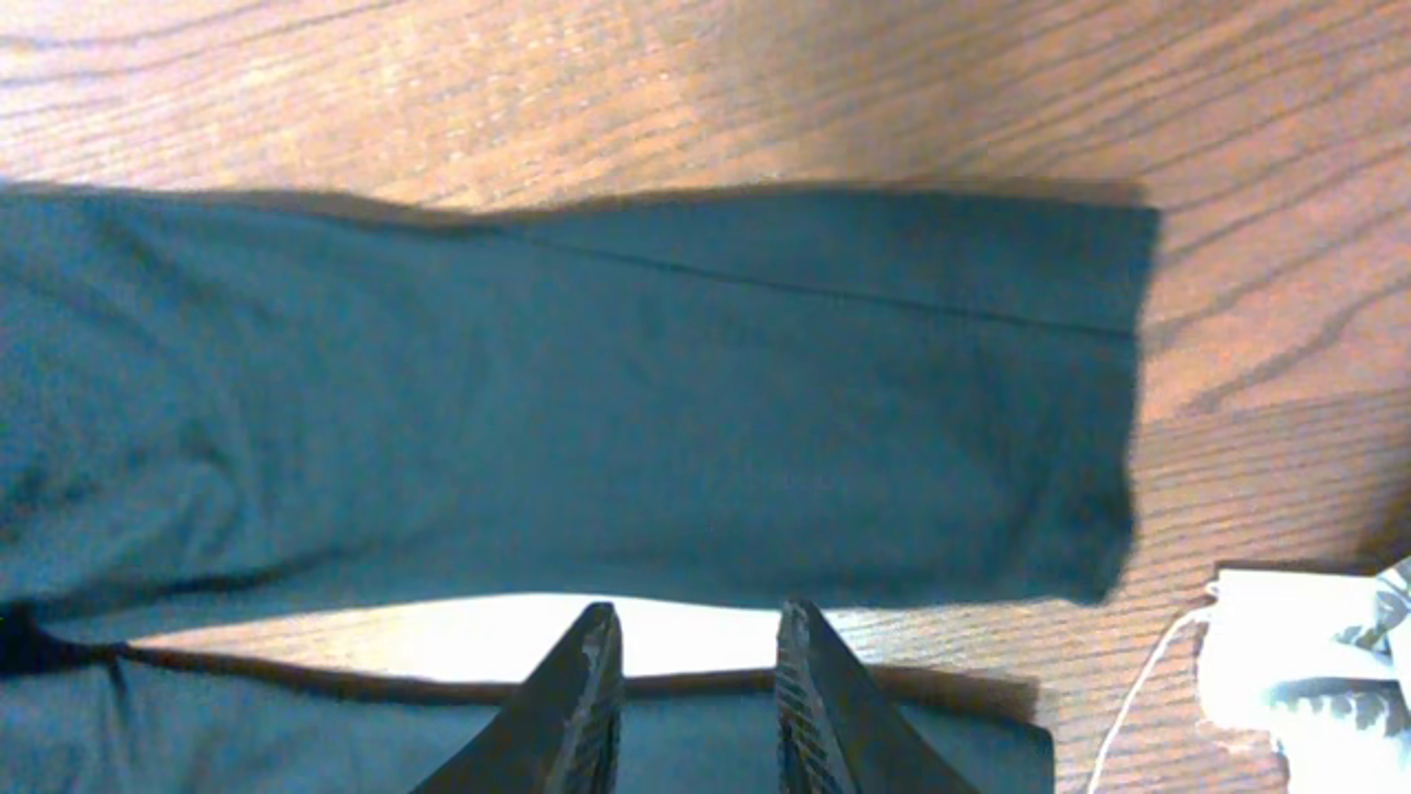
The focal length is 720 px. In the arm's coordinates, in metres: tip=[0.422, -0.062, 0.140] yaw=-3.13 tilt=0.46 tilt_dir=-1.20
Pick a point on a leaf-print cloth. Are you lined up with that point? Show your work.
Leaf-print cloth: at (1306, 649)
Going straight down, the gripper lands at: (776, 498)
Offset right in the image ≈ 0.156 m
Offset up in the image ≈ -0.039 m
Image right, in the arm's axes = (cos(yaw), sin(yaw)) = (cos(-3.13), sin(-3.13)) = (-1.000, -0.012)
Image up, in the arm's axes = (-sin(yaw), cos(yaw)) = (0.012, -1.000)
Move = offset right * image right + offset up * image up = 0.156 * (-1.000, -0.012) + (-0.039) * (0.012, -1.000) = (-0.156, 0.037) m
Goal = tip + move = (0.422, -0.062) + (-0.156, 0.037) = (0.266, -0.025) m
Distance to move = sqrt((-0.156)^2 + 0.037^2) = 0.160 m
Lined up (within 0.02 m)? 0.160 >= 0.02, so no
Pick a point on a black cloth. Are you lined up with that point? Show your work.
Black cloth: at (737, 400)
Going straight down, the gripper lands at: (776, 498)
Offset right in the image ≈ -0.013 m
Offset up in the image ≈ 0.033 m
Image right, in the arm's axes = (cos(yaw), sin(yaw)) = (cos(-3.13), sin(-3.13)) = (-1.000, -0.012)
Image up, in the arm's axes = (-sin(yaw), cos(yaw)) = (0.012, -1.000)
Move = offset right * image right + offset up * image up = -0.013 * (-1.000, -0.012) + 0.033 * (0.012, -1.000) = (0.013, -0.033) m
Goal = tip + move = (0.422, -0.062) + (0.013, -0.033) = (0.435, -0.095) m
Distance to move = sqrt(0.013^2 + (-0.033)^2) = 0.035 m
Lined up (within 0.02 m)? 0.035 >= 0.02, so no
